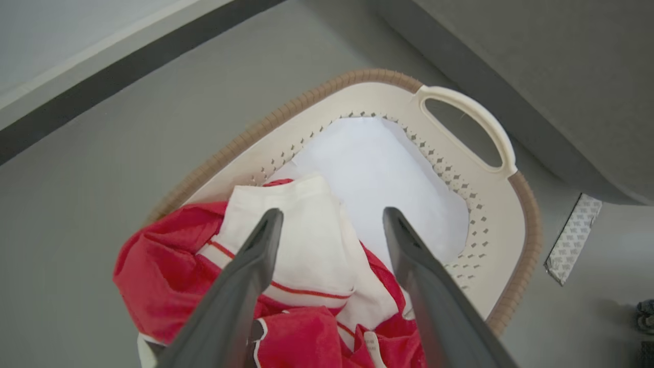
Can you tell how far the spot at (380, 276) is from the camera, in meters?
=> Close to 0.249 meters.
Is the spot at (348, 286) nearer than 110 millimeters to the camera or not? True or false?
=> false
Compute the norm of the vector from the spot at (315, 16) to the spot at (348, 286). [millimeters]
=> It comes to 489 millimeters.
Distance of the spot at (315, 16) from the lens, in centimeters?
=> Roughly 46.5 centimeters from the viewpoint.
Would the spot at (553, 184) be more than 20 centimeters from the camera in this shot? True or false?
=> true
